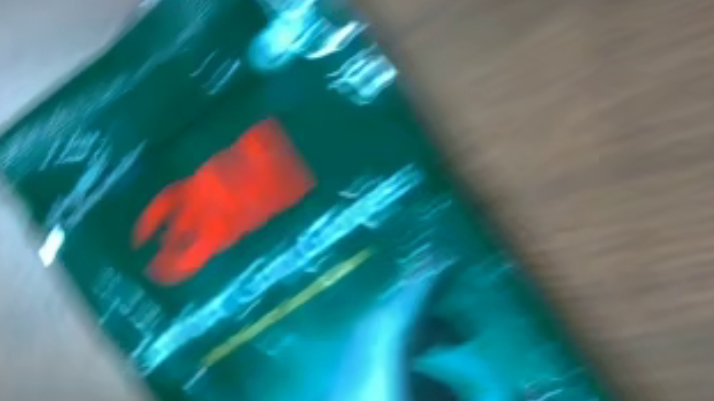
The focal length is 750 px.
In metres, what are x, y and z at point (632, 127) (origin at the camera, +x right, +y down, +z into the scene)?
(0.082, -0.021, 0.231)

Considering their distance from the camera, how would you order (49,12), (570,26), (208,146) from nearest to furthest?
1. (570,26)
2. (208,146)
3. (49,12)

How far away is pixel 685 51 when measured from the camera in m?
0.225

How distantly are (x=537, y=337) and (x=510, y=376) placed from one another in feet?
0.049

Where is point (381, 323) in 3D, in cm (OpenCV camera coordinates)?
(0.7, 4.0, 24.0)

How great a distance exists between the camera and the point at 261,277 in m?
0.248

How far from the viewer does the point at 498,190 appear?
0.245m

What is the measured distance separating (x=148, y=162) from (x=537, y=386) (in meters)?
0.149

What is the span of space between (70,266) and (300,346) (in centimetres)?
9.2

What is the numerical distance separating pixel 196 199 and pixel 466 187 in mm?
91

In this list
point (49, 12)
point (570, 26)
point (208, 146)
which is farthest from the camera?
point (49, 12)

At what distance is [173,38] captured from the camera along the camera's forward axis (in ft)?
0.865

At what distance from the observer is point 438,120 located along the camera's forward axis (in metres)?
0.249

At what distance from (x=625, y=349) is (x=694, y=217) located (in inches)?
1.77

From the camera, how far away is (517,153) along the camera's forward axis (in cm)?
24.2

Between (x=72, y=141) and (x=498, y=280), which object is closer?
(x=498, y=280)

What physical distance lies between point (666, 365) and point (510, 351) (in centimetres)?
4.8

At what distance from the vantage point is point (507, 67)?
0.241m

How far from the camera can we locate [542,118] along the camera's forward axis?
23.9 cm

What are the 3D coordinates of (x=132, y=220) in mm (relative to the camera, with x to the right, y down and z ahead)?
(-80, 7, 260)

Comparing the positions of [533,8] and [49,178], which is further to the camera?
[49,178]

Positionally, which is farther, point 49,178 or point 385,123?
point 49,178

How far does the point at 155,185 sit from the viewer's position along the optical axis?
0.847 ft
